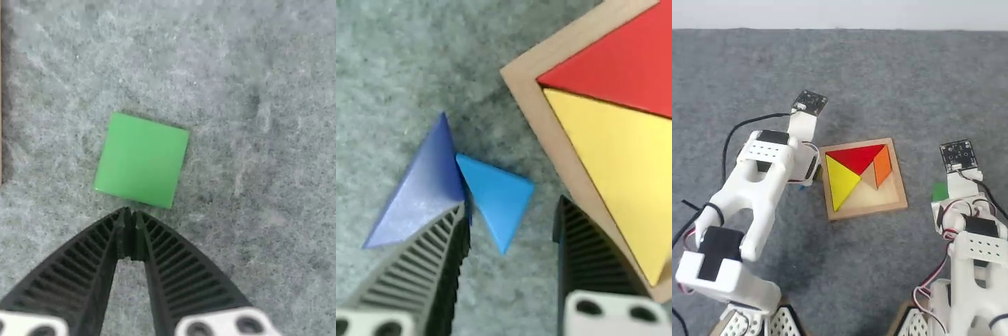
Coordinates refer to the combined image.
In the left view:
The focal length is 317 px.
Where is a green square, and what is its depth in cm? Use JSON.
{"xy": [142, 161], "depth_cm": 14.1}
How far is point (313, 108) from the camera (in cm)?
15.6
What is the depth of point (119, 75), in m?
0.144
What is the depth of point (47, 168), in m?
0.139
